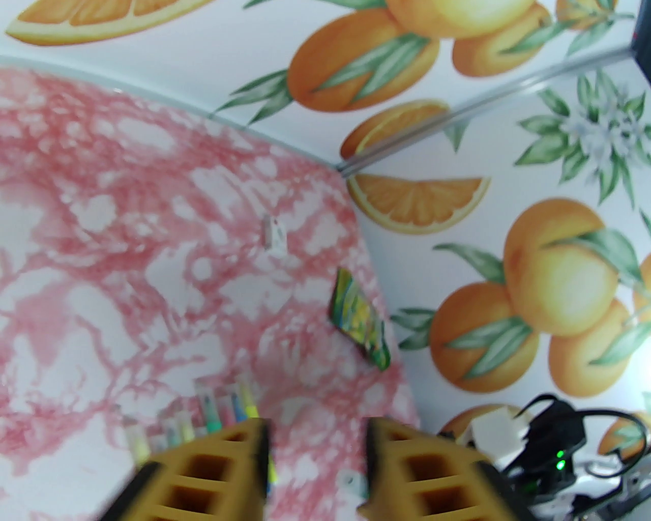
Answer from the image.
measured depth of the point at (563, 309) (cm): 60
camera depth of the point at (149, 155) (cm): 35
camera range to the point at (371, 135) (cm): 74
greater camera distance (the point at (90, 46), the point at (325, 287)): point at (325, 287)
